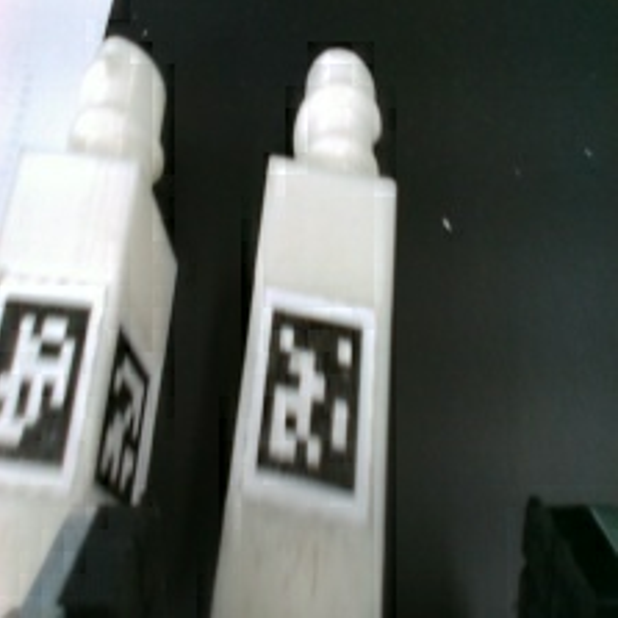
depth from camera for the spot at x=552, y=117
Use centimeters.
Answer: 14.3 cm
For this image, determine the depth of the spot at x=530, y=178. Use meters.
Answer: 0.137 m
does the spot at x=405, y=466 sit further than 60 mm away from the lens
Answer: yes
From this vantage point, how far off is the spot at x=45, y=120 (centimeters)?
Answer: 14.4 cm
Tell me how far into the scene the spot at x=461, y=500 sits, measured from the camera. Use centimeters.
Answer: 11.3 cm
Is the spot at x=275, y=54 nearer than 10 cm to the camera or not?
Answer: no
